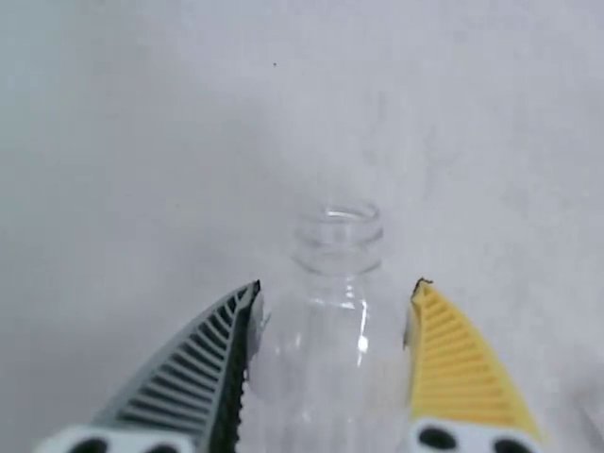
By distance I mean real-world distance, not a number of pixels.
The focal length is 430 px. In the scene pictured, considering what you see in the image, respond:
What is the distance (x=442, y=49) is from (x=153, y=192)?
0.119 metres

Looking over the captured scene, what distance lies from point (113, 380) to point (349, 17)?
0.548 ft

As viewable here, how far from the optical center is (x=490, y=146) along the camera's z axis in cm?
15.2

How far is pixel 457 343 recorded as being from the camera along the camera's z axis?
10.4cm

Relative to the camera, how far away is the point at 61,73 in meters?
0.171

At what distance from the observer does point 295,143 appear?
160 mm

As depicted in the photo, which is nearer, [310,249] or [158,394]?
[158,394]

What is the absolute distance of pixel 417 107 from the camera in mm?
154

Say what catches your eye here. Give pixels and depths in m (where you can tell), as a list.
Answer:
- uncapped bottle [337,326]
- table [112,113]: 0.168 m

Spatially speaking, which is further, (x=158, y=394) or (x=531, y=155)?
(x=531, y=155)

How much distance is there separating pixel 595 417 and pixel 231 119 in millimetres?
168

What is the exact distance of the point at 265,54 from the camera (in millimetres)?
160

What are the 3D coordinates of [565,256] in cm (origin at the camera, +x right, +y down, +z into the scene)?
(9.1, 1.0, 14.9)

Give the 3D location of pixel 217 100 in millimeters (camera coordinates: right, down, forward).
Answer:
(-33, -48, 163)

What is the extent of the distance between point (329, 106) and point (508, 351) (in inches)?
4.30

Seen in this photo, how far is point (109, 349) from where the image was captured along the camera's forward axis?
17.1 cm

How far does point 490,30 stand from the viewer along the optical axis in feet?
0.495
